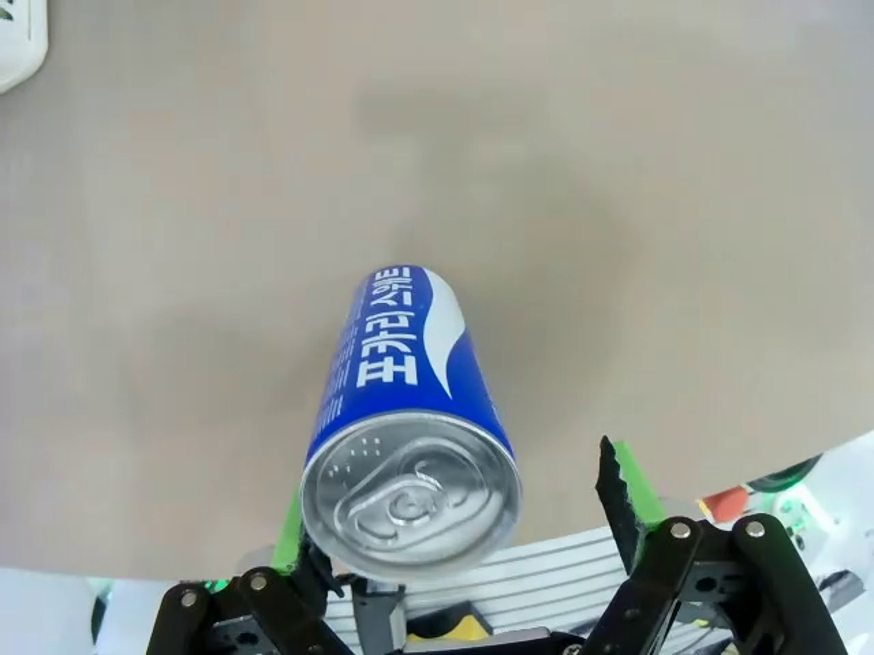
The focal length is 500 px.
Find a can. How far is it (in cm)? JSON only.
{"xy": [411, 487], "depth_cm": 10.9}
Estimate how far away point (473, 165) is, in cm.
21.0
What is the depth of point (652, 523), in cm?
9.7
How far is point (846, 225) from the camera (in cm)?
23.0
